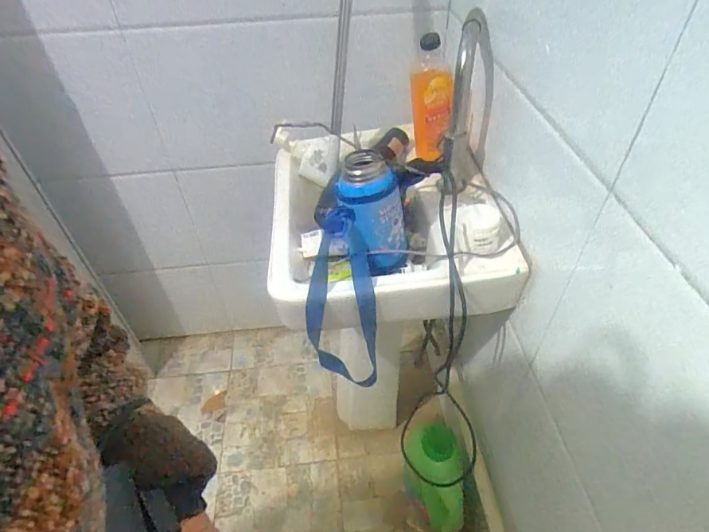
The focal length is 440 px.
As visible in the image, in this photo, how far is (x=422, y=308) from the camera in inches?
23.70

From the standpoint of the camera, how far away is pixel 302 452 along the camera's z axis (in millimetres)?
1151

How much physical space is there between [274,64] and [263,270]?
0.563m

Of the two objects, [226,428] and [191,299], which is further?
[191,299]

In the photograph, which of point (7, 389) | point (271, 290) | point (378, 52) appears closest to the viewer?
point (7, 389)

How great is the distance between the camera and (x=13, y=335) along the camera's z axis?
0.147 meters

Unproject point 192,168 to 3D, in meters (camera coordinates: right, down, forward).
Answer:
(-0.378, -0.228, 1.037)

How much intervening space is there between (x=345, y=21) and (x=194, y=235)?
0.684 m

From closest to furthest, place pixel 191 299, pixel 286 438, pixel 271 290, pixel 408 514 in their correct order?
pixel 271 290 → pixel 408 514 → pixel 286 438 → pixel 191 299

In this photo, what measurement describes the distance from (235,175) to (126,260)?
448mm

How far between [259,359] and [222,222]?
1.478 feet

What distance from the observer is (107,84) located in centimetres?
93.6

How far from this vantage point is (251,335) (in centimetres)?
143.8

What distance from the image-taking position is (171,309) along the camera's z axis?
1.397 metres

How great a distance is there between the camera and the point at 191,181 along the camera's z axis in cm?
106.4

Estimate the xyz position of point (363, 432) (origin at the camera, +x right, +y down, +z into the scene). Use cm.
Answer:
(2.3, 43.5, 115.5)

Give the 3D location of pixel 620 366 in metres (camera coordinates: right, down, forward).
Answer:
(0.252, 0.096, 0.420)

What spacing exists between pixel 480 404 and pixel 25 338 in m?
0.797

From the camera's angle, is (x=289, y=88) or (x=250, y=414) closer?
(x=289, y=88)

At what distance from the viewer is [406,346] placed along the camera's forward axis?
1.319 metres

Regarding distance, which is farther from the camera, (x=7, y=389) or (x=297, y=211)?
(x=297, y=211)

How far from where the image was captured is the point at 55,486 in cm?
14.8

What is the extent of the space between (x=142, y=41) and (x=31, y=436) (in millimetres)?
903
